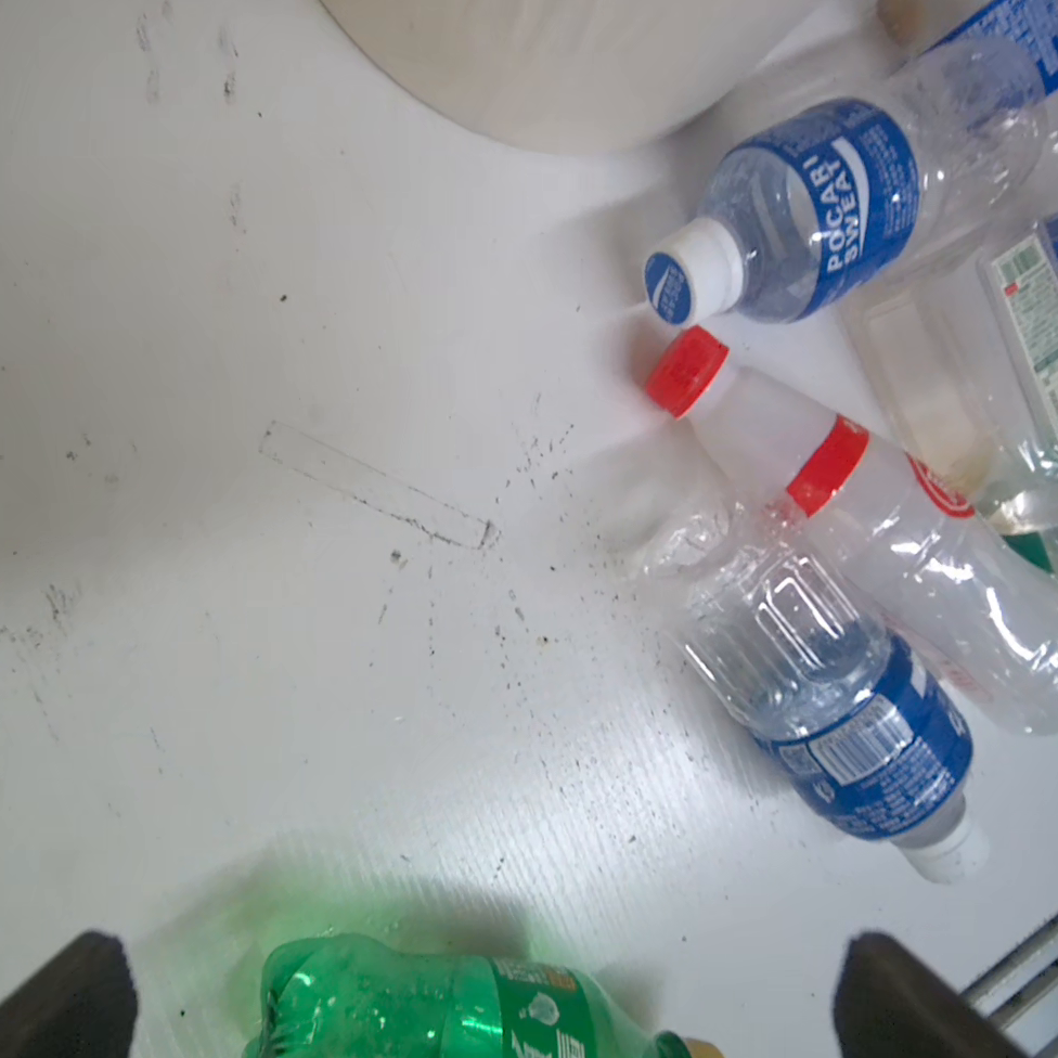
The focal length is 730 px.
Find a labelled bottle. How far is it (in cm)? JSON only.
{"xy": [884, 172], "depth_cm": 24.3}
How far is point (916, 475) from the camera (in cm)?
26.1
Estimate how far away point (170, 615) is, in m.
0.24
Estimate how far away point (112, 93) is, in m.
0.24
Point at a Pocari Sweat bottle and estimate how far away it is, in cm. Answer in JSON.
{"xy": [826, 687], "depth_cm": 23.8}
